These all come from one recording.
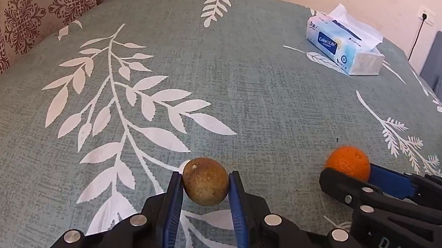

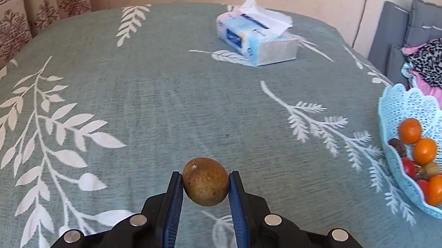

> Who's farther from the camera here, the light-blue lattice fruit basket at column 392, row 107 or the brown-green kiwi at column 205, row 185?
The light-blue lattice fruit basket
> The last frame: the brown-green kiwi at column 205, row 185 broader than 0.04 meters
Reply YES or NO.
NO
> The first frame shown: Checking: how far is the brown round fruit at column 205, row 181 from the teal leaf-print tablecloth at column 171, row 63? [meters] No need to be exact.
0.18 meters
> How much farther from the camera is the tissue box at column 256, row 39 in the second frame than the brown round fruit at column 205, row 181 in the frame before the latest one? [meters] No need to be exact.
0.19 meters
